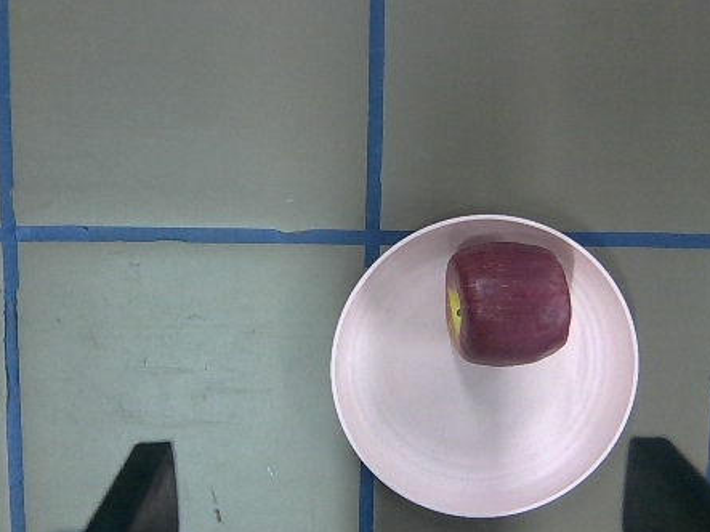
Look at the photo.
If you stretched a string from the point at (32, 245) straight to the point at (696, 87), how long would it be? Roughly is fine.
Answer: roughly 0.45 m
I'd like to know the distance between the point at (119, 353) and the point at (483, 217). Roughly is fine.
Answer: roughly 0.26 m
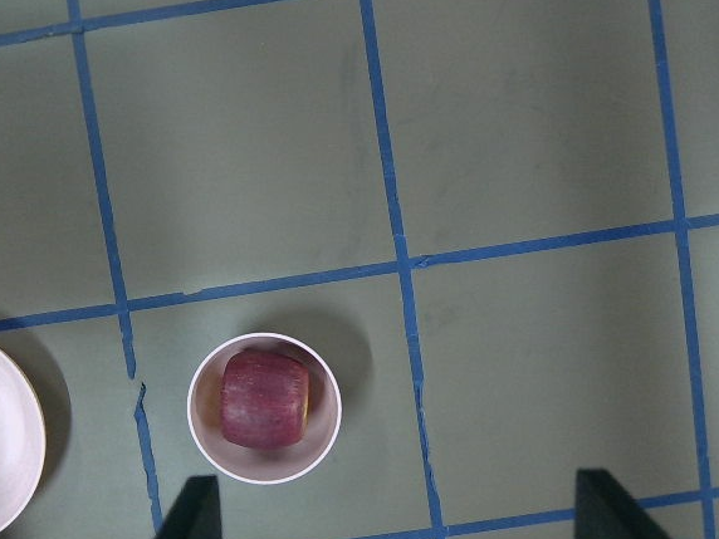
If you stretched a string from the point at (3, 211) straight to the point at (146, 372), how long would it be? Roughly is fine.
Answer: roughly 0.18 m
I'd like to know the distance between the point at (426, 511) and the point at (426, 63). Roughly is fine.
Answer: roughly 0.39 m
